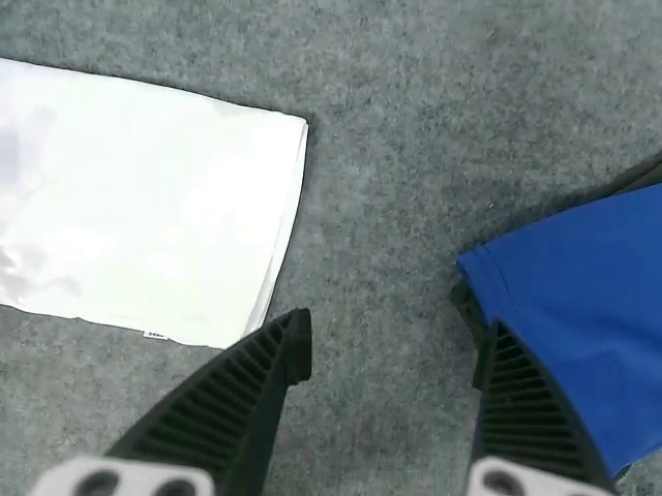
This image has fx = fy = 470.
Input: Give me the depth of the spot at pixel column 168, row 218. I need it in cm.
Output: 26.5 cm
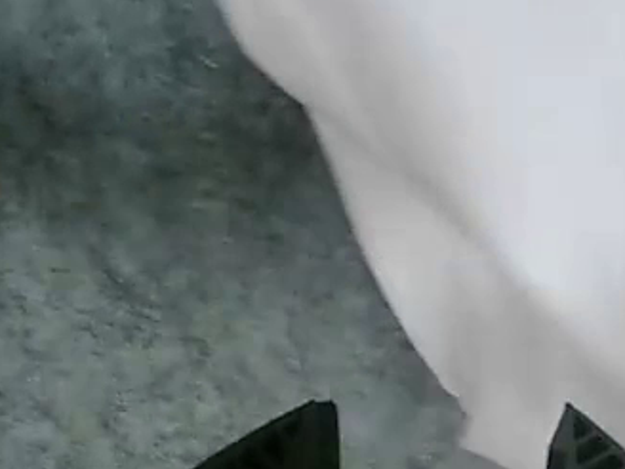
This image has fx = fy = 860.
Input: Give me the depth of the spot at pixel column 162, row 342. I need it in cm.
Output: 17.4 cm
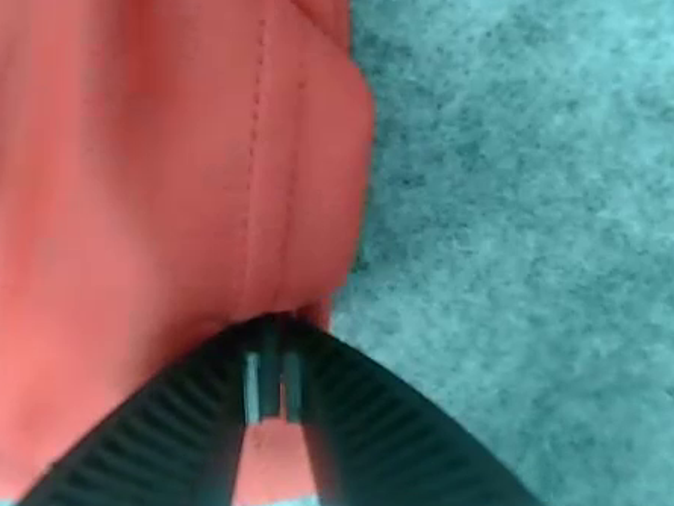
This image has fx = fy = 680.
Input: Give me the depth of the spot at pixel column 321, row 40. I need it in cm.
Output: 10.4 cm
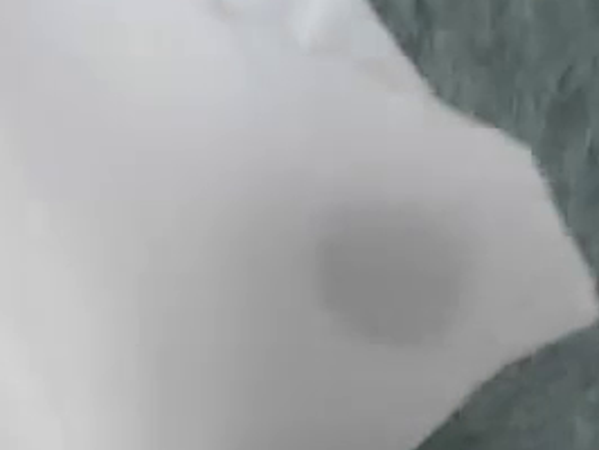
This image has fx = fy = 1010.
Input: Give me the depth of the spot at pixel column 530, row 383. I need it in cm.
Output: 17.4 cm
